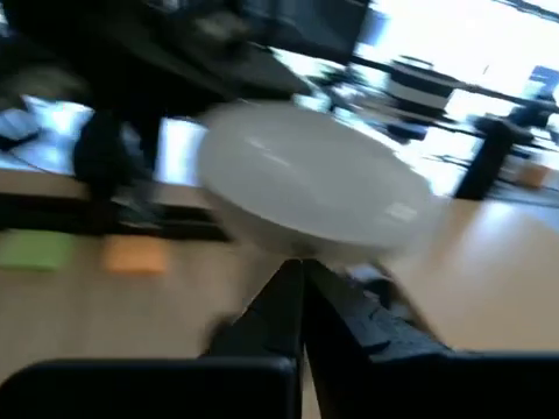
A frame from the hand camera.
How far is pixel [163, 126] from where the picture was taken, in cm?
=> 20.0 centimeters
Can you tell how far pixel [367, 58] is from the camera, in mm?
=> 3182 millimeters
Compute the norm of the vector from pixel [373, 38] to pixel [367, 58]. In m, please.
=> 0.156 meters
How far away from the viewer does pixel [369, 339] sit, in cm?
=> 6.2 centimeters
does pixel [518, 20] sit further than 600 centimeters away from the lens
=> no
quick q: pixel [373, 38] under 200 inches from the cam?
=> yes
